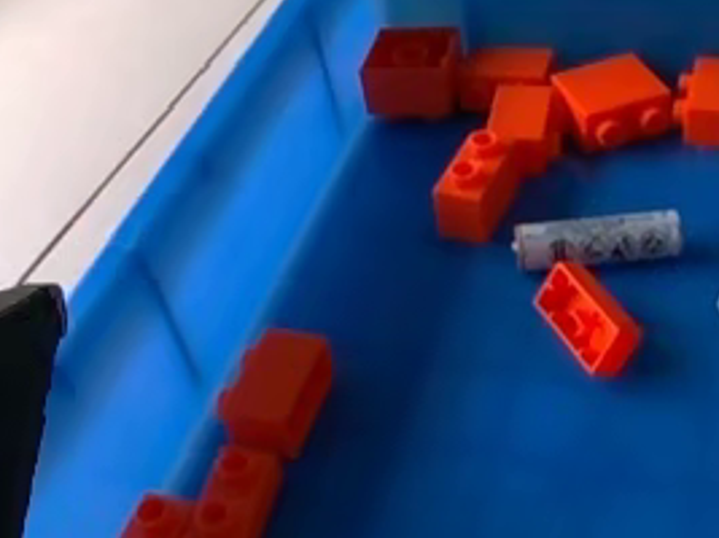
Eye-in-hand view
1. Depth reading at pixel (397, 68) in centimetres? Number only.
34.4
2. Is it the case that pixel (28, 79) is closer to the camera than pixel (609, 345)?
No.
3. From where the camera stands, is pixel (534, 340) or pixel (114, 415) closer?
pixel (114, 415)
